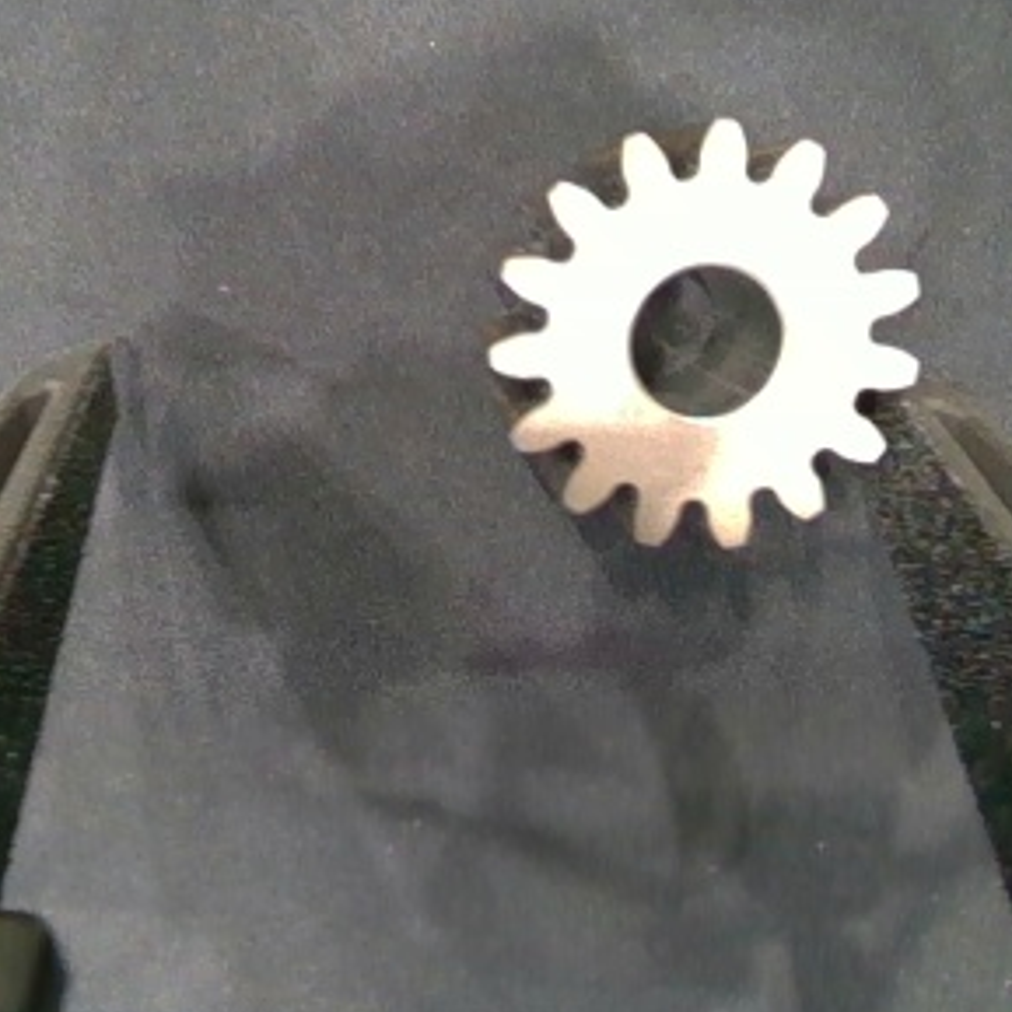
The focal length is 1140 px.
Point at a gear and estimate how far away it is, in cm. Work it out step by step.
Pixel: (719, 218)
Endpoints: (703, 134), (703, 509)
Size in the image = 509 - 134 = 375 px
Actual size ≈ 3.7 cm
Distance = focal length × actual size / size in the image = 1140 × 3.7 / 375 = 11.2 cm
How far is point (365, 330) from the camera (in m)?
0.135
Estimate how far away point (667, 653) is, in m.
0.143
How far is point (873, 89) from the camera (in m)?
0.130
